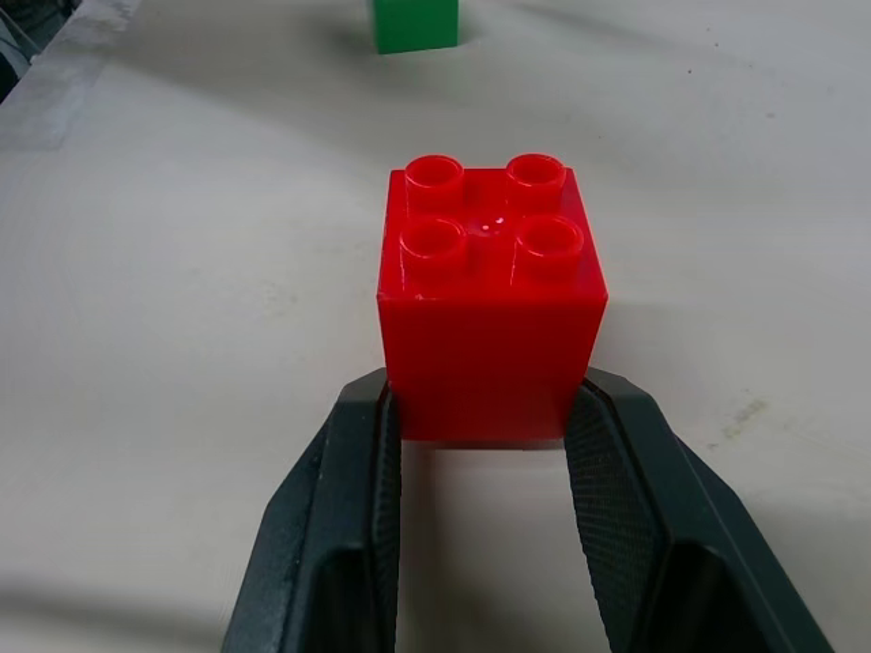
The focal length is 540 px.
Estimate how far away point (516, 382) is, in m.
0.082
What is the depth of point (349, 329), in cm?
12.2
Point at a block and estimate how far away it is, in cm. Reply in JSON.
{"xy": [494, 295], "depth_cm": 7.2}
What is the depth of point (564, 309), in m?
0.072
